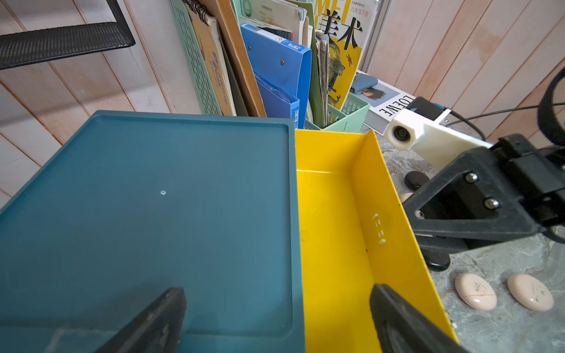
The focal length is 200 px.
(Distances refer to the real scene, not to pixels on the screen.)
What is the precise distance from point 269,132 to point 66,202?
0.164 m

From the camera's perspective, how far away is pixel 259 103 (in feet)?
0.921

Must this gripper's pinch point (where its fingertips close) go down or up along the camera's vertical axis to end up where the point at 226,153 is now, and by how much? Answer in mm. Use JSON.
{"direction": "up", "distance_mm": 72}

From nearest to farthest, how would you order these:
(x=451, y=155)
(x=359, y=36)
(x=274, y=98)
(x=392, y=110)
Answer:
(x=451, y=155), (x=274, y=98), (x=359, y=36), (x=392, y=110)

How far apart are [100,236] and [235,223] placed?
8.7 cm

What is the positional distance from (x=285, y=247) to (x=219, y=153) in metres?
0.097

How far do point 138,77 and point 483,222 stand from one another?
21.10 inches

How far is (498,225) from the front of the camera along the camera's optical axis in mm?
138

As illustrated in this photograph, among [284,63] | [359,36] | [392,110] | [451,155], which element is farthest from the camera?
[392,110]

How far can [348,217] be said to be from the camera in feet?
0.684

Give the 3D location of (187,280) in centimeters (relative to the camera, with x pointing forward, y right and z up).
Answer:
(11.4, -5.2, -5.4)

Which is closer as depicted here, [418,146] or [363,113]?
[418,146]

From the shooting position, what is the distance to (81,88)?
13.77 inches

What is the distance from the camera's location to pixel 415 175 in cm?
43.5

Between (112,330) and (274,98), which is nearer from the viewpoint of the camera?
(112,330)

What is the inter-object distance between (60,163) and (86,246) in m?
0.090

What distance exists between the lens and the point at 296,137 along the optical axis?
0.698 ft

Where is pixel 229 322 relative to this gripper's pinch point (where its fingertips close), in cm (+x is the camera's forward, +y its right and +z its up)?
(0.7, -2.5, -1.9)

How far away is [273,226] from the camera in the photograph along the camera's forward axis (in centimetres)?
13.4

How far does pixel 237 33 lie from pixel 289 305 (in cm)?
23.9

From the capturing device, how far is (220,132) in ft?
0.621

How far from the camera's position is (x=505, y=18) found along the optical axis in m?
0.473

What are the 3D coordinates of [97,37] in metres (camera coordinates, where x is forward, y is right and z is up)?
(0.250, -0.228, 0.170)

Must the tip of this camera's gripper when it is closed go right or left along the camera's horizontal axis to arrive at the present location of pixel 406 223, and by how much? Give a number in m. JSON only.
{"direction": "right", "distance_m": 0.090}

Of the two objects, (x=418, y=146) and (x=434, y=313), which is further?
(x=418, y=146)

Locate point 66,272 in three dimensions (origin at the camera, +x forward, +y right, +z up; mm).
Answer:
(116, -124, -51)

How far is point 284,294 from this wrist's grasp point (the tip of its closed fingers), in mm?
17
